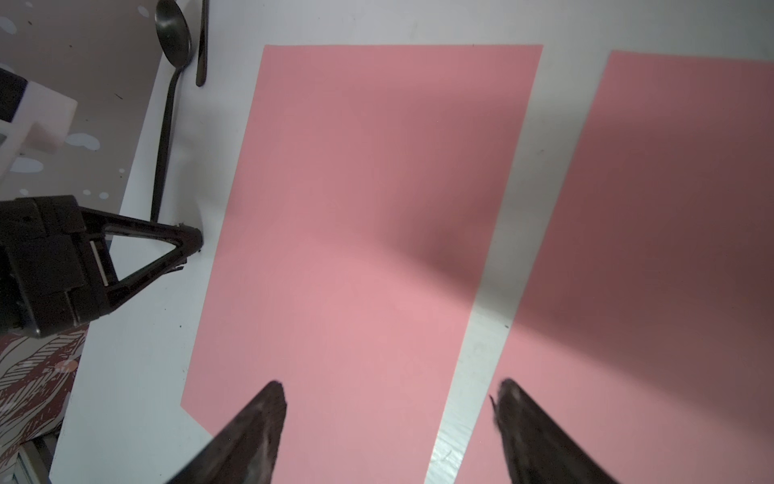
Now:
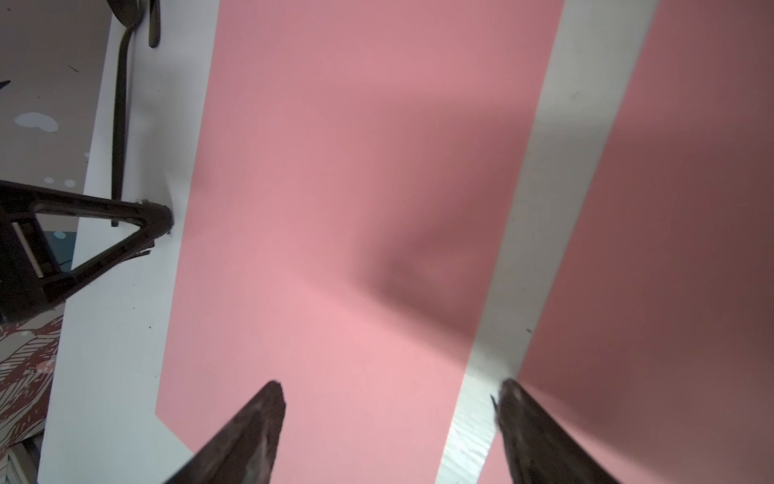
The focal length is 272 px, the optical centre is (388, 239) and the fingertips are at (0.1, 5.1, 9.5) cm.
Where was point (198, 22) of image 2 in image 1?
[241, 70]
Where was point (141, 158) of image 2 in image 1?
[180, 184]
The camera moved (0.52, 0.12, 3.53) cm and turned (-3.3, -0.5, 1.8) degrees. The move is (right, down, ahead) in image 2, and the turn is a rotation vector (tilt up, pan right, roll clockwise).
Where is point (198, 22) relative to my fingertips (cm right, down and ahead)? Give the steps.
Match in image 1: (241, 70)
Lens distortion: small
With the camera's turn undone = (241, 70) rotated by (3.3, 0.5, -1.8) degrees = (233, 53)
Shift in x = 233 − 198 = 35 px
Pixels from centre = 233 − 388 = -155 px
Depth = (focal length × move right − pixels from centre × move ahead) / shift = (272 × 0.52 − (-155) × 3.53) / 35 = (141.44 − (-547.15)) / 35 = 688.59 / 35 = 19.7 cm
Right of the camera ≈ -13.8 cm
Down from the camera ≈ -14.6 cm
From the fingertips = (right, down, depth) − fingertips = (-13.8, -14.6, 19.7) − (0.1, 5.1, 9.5) = (-13.9, -19.7, 10.2) cm
Is that point where the fingertips would close? no
